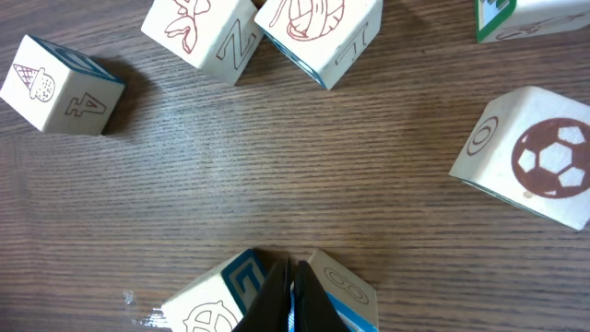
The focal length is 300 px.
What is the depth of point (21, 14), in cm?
15.9
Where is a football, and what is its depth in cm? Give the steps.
Position in the image: (534, 158)
Opposite edges: (550, 119), (550, 198)
Span in pixels = 198 - 119 = 79 px
Actual span ≈ 2.1 cm
Depth = focal length · actual span / span in pixels = 300 · 2.1 / 79 = 8.0 cm
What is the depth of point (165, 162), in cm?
14.2
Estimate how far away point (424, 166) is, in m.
0.114
